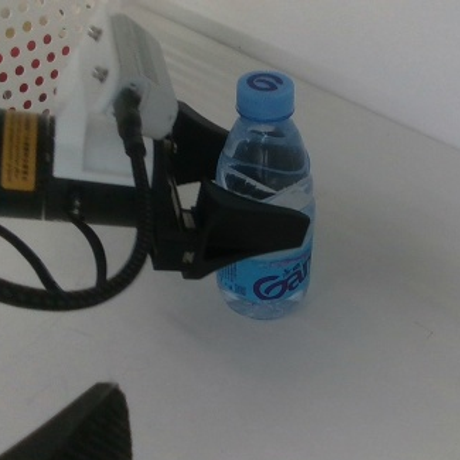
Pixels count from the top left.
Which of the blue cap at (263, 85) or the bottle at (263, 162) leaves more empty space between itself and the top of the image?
the bottle

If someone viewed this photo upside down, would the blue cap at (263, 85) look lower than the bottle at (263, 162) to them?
yes

